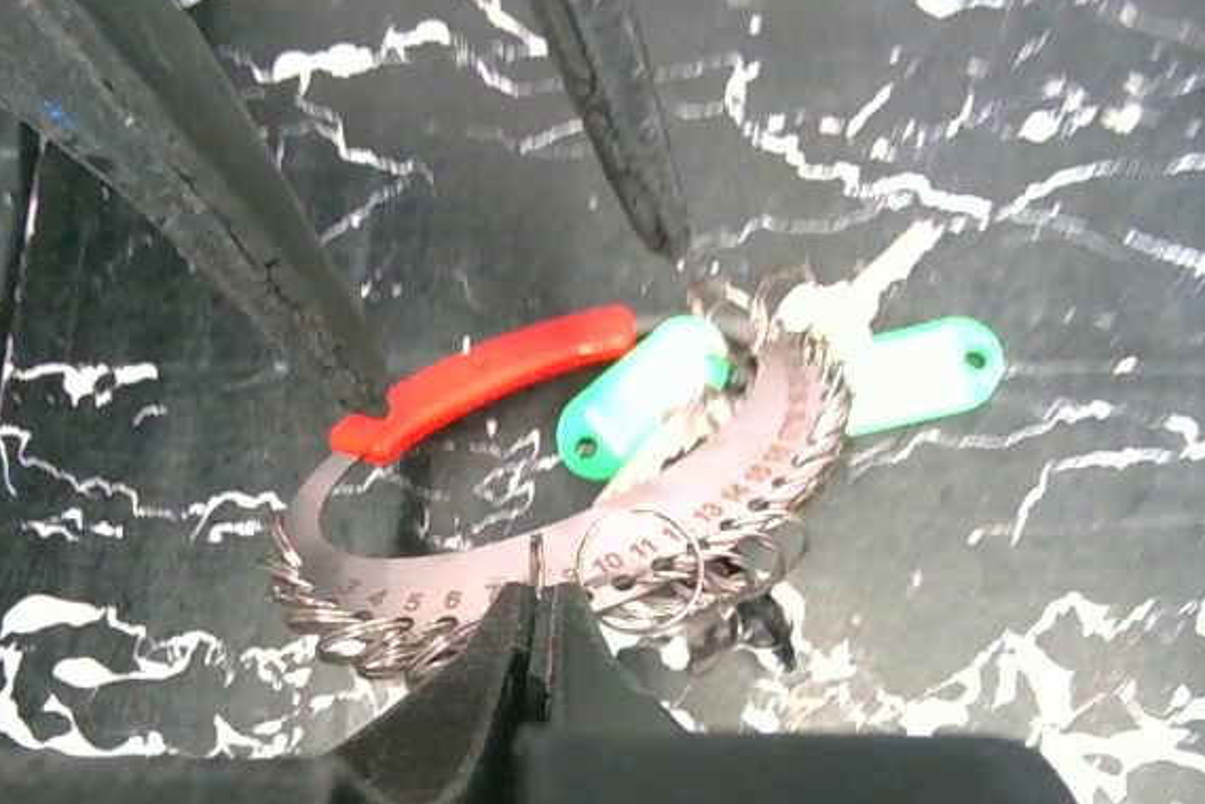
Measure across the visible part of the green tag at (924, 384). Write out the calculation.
True size ≈ 2.4 cm
Endpoints: (911, 327), (932, 420)
Size in the image = √((932 - 911)² + (420 - 327)²) = 95 px
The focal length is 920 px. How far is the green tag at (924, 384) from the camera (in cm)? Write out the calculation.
Depth = focal length · true size / size in the image = 920 · 2.4 / 95 = 23.2 cm
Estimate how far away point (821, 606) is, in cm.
22.0
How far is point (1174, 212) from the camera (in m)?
0.234
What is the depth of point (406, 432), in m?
0.218
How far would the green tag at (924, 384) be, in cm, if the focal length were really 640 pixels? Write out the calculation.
Depth = focal length · true size / size in the image = 640 · 2.4 / 95 = 16.2 cm
